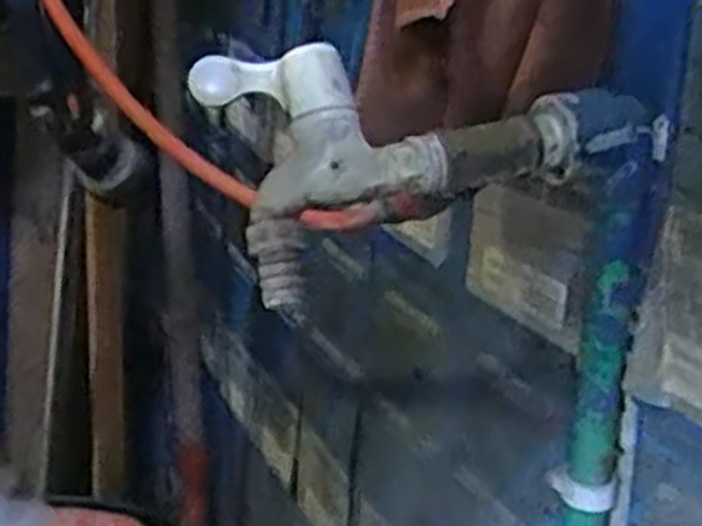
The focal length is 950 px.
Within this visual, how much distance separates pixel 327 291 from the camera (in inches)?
30.51

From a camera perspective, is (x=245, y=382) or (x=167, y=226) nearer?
(x=245, y=382)

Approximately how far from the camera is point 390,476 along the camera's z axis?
70.4 centimetres

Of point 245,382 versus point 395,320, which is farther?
point 245,382

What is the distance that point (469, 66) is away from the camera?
422 millimetres

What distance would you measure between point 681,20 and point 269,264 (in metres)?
0.200

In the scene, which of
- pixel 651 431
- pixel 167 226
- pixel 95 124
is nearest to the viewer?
pixel 651 431

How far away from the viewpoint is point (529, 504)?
1.762 feet

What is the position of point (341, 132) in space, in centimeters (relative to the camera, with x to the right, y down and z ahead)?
(-0.4, -5.0, 36.4)

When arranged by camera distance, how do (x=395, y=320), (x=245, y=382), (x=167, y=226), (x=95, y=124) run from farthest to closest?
(x=167, y=226)
(x=245, y=382)
(x=95, y=124)
(x=395, y=320)

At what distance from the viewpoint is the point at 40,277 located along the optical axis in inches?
44.25

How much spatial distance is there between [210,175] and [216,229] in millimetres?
395

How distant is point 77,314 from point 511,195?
20.89 inches

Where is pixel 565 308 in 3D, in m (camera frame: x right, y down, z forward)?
(0.110, 0.023, 0.486)

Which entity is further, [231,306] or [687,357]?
[231,306]

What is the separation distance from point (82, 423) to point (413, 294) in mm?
443

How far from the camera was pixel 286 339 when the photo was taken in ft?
2.856

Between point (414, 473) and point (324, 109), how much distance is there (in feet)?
1.217

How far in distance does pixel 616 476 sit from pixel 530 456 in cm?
6.5

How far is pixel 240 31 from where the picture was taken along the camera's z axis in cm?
91.4

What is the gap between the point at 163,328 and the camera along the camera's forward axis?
121.2 centimetres

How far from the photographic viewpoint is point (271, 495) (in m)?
0.941

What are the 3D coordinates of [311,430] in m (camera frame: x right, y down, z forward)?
(-0.035, 0.148, 0.841)
